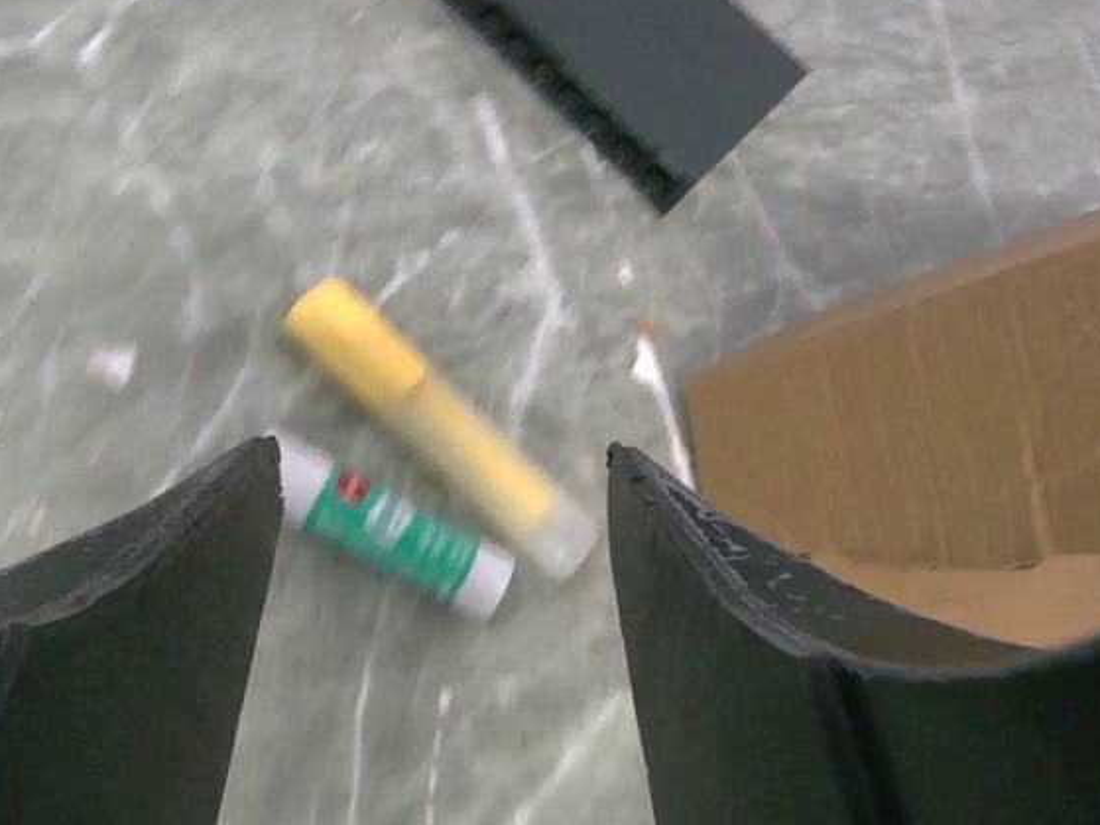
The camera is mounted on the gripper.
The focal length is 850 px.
Depth check: which is nearer the camera, the cardboard near 1039,410 or the yellow marker near 337,327?
The cardboard.

With the gripper opened to 0.37 inches, will the yellow marker near 337,327 fit between the fingers? (yes/no)
No.

What is the maximum extent of the yellow marker near 337,327? Roughly is fine.
5 inches.

